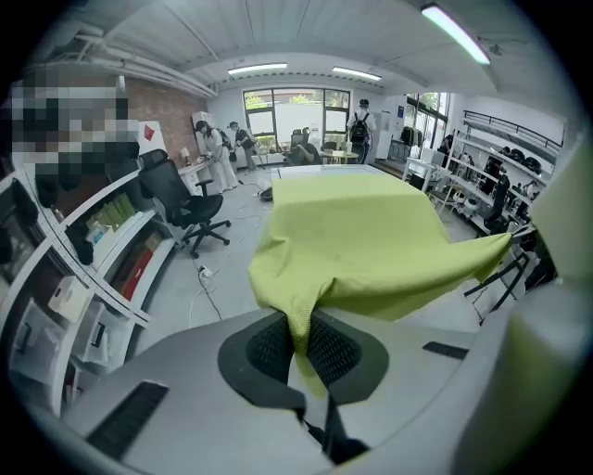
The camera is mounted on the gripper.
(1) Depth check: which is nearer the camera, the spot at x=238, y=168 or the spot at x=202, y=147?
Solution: The spot at x=202, y=147, by the look of it.
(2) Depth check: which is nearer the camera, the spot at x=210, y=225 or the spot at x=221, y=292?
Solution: The spot at x=221, y=292, by the look of it.
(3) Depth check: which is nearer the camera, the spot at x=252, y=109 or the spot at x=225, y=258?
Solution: The spot at x=225, y=258, by the look of it.
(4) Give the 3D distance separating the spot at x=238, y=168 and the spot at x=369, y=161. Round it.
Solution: Around 22 ft, point to point.
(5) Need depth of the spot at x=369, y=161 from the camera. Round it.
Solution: Its depth is about 21 ft.
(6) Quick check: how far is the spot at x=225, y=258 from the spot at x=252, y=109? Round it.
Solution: Looks like 23 ft.
